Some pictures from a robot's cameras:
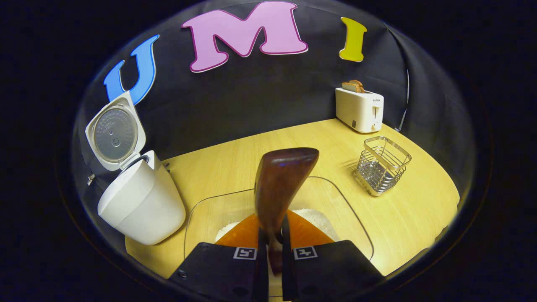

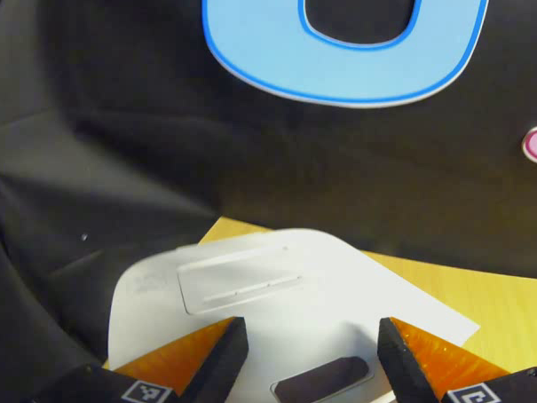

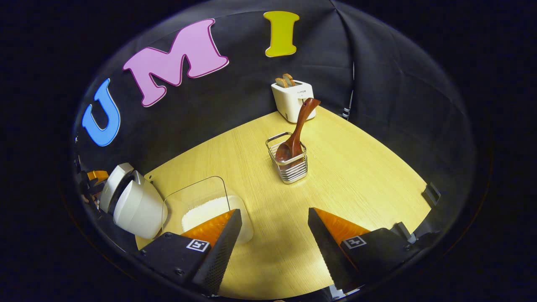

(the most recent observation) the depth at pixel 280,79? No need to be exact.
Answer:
463 millimetres
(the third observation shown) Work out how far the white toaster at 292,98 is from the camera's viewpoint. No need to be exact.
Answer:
436 millimetres
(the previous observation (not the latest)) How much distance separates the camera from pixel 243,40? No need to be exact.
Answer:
263 millimetres
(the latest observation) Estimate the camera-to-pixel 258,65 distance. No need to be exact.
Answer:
429 millimetres
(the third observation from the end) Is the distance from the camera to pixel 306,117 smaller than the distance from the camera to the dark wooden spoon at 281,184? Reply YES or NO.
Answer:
NO
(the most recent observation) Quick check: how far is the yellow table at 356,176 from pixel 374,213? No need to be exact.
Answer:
122 millimetres
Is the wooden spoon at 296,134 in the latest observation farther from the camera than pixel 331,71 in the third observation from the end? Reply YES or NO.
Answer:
NO
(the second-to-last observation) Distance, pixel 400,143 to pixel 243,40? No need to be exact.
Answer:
228 millimetres
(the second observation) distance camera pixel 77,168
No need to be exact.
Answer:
461 millimetres
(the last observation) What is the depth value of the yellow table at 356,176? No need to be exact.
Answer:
294 millimetres
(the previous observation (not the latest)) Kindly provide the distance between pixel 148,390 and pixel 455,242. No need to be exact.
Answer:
509 millimetres
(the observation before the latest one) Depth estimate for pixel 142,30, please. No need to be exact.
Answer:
277 millimetres
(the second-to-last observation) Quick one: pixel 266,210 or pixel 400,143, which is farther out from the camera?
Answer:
pixel 266,210
